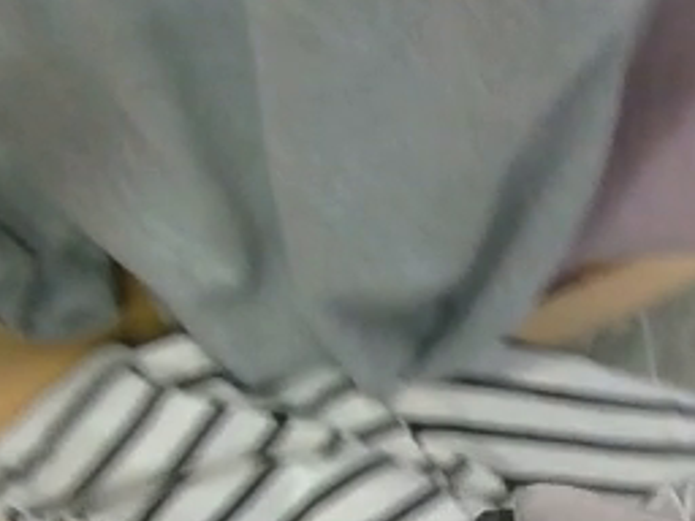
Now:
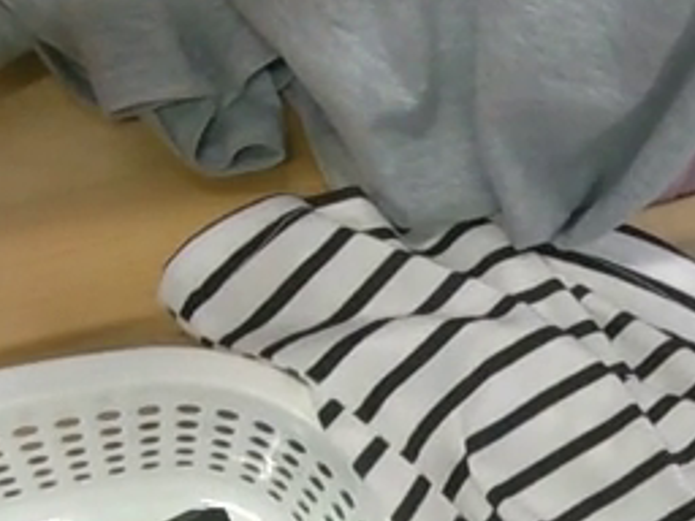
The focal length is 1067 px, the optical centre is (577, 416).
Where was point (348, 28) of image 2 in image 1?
[152, 211]
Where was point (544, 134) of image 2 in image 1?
[370, 305]
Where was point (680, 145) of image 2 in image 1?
[509, 303]
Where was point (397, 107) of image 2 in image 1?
[216, 283]
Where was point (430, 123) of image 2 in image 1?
[257, 287]
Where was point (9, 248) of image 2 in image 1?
out of view
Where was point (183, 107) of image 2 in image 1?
out of view
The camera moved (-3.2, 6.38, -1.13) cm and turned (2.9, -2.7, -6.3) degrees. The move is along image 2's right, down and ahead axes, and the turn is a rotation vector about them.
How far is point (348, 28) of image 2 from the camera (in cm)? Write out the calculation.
Same point in image 1: (152, 211)
Lens distortion: small
With the camera's turn undone = (152, 211) rotated by (-2.9, 2.7, 6.3) degrees = (234, 228)
Disparity in y = 228 - 28 = 200 px
Pixels from centre = 228 - 416 = -188 px
Depth = (focal length × move down - pixels from centre × move ahead) / disparity = (1067 × 6.38 - (-188) × (-1.13)) / 200 = (6807.46 - 212.44) / 200 = 6595.02 / 200 = 33.0 cm
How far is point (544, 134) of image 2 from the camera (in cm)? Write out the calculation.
Same point in image 1: (370, 305)
Lens distortion: small
With the camera's turn undone = (370, 305) rotated by (-2.9, 2.7, 6.3) degrees = (433, 341)
Disparity in y = 341 - 134 = 207 px
Pixels from centre = 341 - 416 = -75 px
Depth = (focal length × move down - pixels from centre × move ahead) / disparity = (1067 × 6.38 - (-75) × (-1.13)) / 207 = (6807.46 - 84.75) / 207 = 6722.71 / 207 = 32.5 cm
